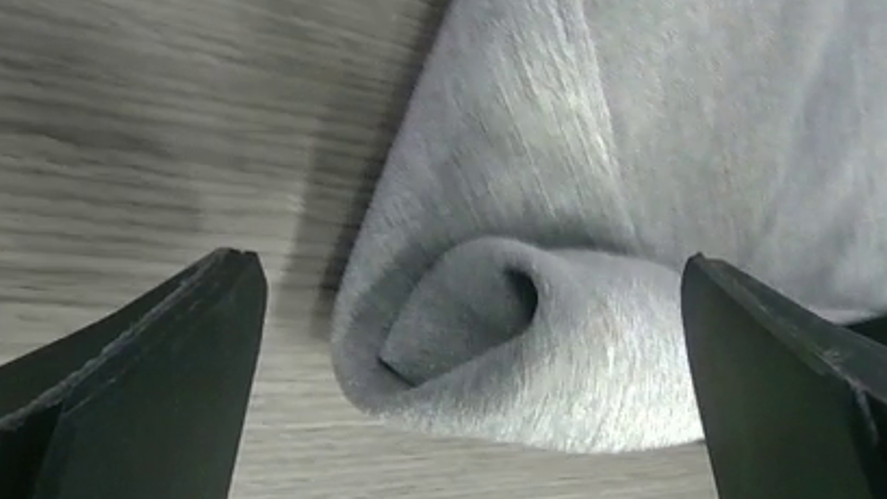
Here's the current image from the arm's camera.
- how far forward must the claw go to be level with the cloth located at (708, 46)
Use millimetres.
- 82 millimetres.
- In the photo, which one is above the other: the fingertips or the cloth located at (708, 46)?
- The cloth located at (708, 46).
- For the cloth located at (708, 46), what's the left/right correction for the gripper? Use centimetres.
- 6.0 centimetres to the right.
